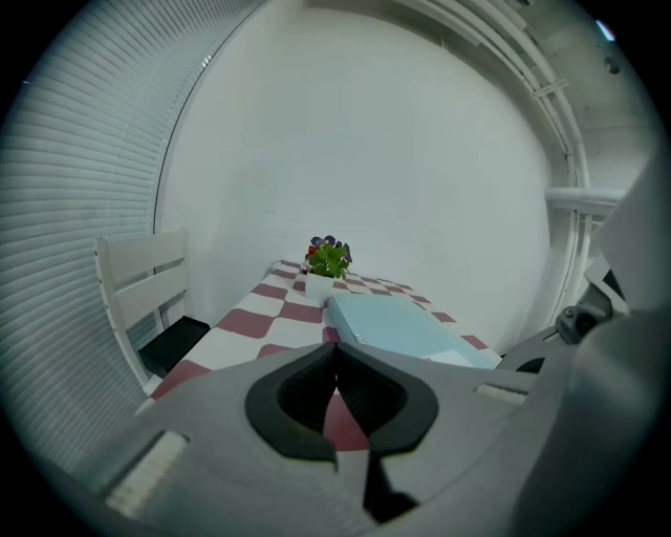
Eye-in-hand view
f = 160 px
Q: Is the point at (444, 166) farther from the camera than the point at (349, 307), or is it the other way around?
A: the point at (444, 166)
Q: Tell me if the point at (259, 219) is nearer to the camera than 90 centimetres.
A: yes
Q: The point at (305, 239) is it farther from camera than the point at (286, 333)?
A: yes
Q: I'm wondering how far the point at (259, 219) is from the point at (444, 166).
A: 96.5 centimetres
Q: Please report the distance between the lens and the point at (314, 152).
A: 59.3 centimetres
Q: What is the distance between the camera and the point at (276, 157)?
A: 58.2 centimetres
Q: How far is the point at (349, 307) to the point at (286, 333)?
A: 13.1 centimetres
Q: How long would a straight line from the point at (314, 152) to the point at (276, 157) be?
A: 16.5 centimetres
